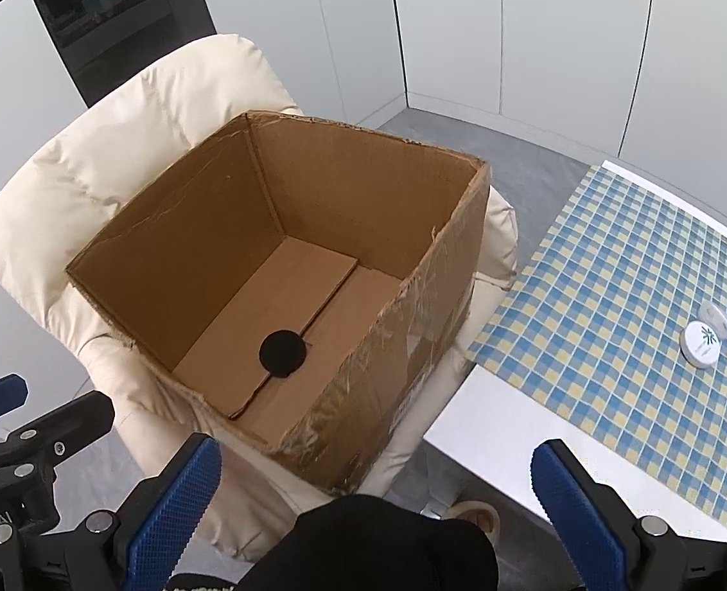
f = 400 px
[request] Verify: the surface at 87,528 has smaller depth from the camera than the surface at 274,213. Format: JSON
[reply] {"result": true}
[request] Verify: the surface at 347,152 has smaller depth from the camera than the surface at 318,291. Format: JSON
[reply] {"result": true}
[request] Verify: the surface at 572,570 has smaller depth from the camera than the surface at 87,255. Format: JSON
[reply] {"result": false}
